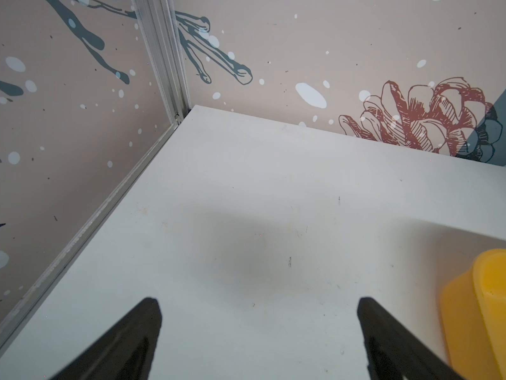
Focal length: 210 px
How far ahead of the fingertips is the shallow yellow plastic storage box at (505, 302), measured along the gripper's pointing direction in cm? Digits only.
8.7
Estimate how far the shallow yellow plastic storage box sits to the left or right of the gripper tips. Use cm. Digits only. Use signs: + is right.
26.3
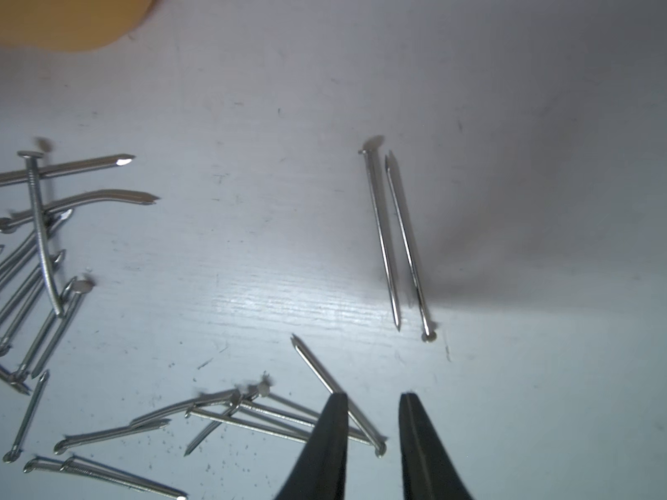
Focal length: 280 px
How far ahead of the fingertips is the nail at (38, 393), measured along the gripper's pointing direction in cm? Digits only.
4.2
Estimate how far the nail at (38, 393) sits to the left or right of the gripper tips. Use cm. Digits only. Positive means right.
-18.7
